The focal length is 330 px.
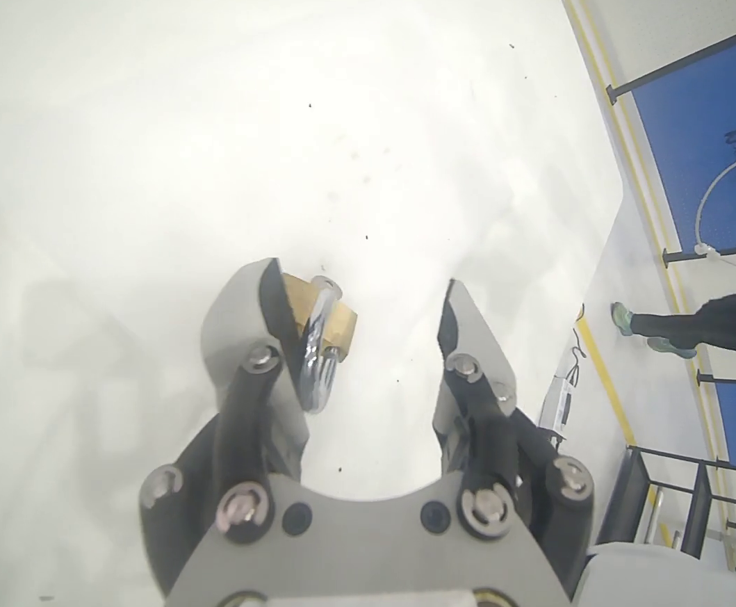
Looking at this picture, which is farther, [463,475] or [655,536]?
[655,536]

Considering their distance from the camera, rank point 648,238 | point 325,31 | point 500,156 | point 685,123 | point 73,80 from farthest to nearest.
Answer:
1. point 648,238
2. point 685,123
3. point 500,156
4. point 325,31
5. point 73,80

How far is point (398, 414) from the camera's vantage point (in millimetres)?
231

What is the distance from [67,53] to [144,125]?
40 millimetres

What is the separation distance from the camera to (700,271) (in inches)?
106.76

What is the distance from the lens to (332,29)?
20.4 centimetres

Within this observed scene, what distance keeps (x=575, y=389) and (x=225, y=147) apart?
197.8 centimetres

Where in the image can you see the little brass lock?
(332, 328)

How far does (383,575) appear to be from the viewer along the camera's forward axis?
5.2 centimetres

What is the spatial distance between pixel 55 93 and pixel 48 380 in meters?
0.116

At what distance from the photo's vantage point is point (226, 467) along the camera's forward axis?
6.7 cm

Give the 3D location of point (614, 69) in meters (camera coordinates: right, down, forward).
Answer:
(1.819, -1.729, 2.214)

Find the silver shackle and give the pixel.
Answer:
[315,367]

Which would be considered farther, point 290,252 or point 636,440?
point 636,440

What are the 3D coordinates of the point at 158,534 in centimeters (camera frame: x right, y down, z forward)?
(-4.0, 4.4, 6.3)

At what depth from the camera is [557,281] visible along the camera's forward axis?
15.10 inches

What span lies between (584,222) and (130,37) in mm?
511

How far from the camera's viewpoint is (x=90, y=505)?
13.4 centimetres

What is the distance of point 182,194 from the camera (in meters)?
0.155
